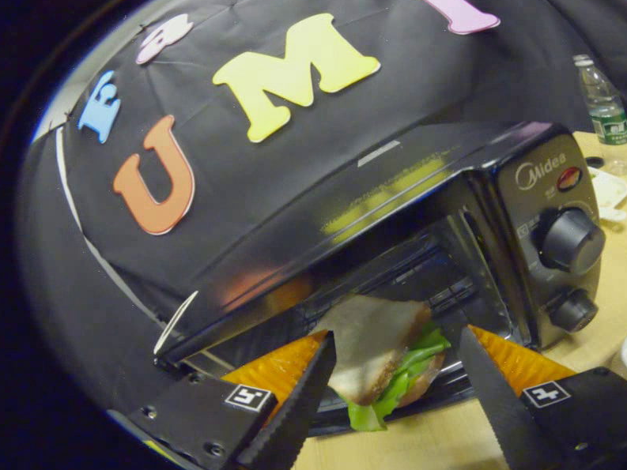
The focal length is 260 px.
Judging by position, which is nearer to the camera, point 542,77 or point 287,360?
point 287,360

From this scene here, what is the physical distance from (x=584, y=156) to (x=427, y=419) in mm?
546

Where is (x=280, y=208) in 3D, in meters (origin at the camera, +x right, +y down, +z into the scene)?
(-0.080, -0.070, 0.603)

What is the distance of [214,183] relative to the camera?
2.001 ft

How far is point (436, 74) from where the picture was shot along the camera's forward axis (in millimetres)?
419

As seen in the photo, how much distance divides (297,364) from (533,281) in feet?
0.436

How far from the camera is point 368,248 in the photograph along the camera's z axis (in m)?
0.101

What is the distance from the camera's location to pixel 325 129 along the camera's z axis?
52.1cm

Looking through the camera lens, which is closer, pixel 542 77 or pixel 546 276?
pixel 546 276

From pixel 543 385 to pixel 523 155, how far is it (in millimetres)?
104

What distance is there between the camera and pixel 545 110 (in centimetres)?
37.5

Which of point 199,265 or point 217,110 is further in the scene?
point 199,265

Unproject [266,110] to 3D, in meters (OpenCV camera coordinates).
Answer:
(-0.128, -0.318, 0.525)

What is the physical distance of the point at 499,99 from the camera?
1.327 feet

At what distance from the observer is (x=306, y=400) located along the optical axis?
90 mm

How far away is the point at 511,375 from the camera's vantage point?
66 mm

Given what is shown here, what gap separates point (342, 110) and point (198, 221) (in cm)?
48.3
